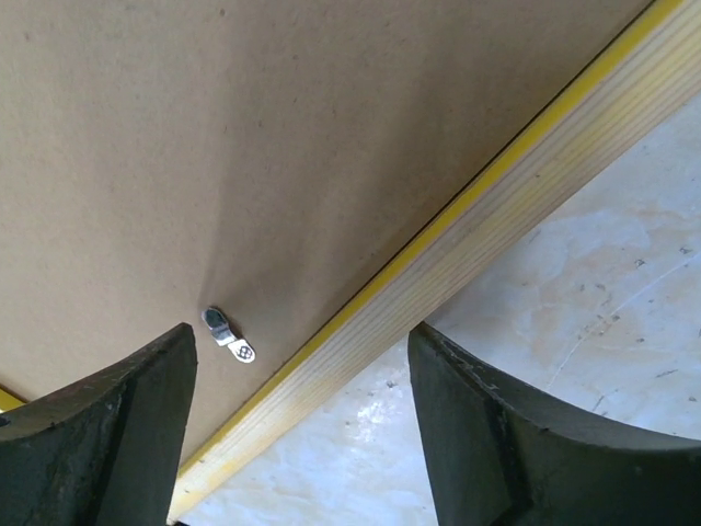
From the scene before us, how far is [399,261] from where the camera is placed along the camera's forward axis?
0.135 meters

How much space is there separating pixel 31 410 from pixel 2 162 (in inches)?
3.79

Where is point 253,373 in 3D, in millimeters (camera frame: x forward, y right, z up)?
(170, -36, -40)

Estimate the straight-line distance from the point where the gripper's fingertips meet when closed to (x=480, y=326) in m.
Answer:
0.055

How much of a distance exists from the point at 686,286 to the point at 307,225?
0.102 metres

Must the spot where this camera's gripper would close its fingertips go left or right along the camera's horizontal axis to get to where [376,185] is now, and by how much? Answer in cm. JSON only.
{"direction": "right", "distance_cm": 2.2}

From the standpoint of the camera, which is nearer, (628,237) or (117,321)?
(628,237)

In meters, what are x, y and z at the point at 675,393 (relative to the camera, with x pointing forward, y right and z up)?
(0.150, 0.098, -0.040)

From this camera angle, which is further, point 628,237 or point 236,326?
point 236,326

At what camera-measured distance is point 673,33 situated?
0.322 feet

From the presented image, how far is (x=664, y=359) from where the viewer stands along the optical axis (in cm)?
14.4

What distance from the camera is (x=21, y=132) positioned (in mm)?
130

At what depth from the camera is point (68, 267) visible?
156 millimetres

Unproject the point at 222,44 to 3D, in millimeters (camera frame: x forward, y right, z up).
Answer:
(110, -30, 52)

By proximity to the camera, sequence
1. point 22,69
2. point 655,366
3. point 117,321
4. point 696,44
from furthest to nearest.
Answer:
point 117,321 > point 655,366 > point 22,69 > point 696,44

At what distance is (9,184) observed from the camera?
0.461 ft

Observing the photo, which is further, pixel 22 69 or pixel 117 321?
pixel 117 321

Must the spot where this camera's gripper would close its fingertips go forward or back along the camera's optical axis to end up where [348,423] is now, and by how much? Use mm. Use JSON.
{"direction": "forward", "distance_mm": 34}

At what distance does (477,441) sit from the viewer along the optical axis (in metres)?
0.090

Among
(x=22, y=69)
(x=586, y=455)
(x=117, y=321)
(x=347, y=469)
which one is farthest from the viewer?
(x=347, y=469)

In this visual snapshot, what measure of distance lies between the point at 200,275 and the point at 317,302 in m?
0.039

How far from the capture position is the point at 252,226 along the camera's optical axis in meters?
0.138

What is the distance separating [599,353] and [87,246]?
164 mm

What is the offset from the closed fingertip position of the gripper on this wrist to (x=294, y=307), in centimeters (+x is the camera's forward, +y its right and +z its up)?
(0.4, -0.3, 0.7)

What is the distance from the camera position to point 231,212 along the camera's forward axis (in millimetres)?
136

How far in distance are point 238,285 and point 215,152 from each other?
44 millimetres
